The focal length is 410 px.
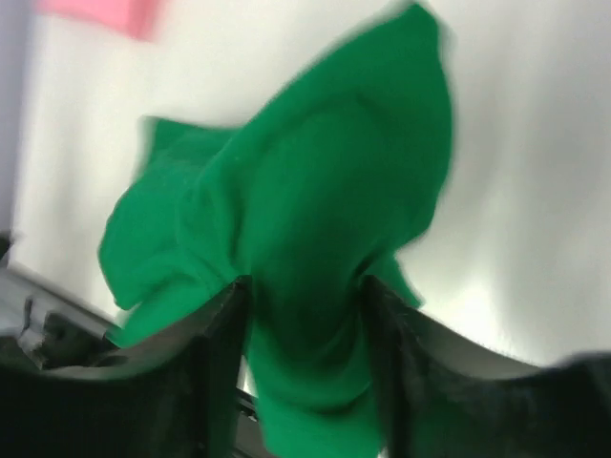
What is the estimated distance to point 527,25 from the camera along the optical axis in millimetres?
328

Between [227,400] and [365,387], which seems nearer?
[227,400]

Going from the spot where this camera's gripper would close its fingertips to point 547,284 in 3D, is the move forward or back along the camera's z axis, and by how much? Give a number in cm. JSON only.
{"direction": "forward", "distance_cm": 17.3}

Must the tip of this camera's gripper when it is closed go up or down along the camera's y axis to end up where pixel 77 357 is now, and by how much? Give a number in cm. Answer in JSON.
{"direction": "down", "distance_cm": 15.3}

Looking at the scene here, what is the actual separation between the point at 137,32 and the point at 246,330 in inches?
20.32

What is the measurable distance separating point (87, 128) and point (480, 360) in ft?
2.179

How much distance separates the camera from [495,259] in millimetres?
341

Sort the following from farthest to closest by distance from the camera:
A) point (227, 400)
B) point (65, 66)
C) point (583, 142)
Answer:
point (65, 66) > point (583, 142) > point (227, 400)

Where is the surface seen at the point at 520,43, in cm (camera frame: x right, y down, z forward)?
(17.4, -15.0, 33.0)

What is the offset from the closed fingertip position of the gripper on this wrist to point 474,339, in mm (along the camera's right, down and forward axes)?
(144, 74, 201)

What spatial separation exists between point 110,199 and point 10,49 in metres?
0.345

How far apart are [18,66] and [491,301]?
80.4cm

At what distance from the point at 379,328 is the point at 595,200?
0.925 feet

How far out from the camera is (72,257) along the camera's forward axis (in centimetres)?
63.3

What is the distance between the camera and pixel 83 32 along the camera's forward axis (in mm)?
613

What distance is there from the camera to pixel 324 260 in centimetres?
14.2

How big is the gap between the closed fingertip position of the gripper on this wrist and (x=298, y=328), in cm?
1.6

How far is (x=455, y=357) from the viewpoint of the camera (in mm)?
73

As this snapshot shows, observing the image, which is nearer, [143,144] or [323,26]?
[323,26]

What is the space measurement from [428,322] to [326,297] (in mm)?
50

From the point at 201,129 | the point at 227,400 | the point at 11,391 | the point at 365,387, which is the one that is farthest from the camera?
the point at 201,129

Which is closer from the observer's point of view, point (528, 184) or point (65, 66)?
point (528, 184)

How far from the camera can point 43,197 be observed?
67.0cm

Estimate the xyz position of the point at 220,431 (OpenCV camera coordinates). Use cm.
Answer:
(-2.1, 4.9, 9.9)

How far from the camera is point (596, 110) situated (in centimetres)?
30.6

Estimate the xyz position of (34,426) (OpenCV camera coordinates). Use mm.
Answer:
(-26, 19, 39)

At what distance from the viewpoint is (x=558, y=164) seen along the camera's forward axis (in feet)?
1.044
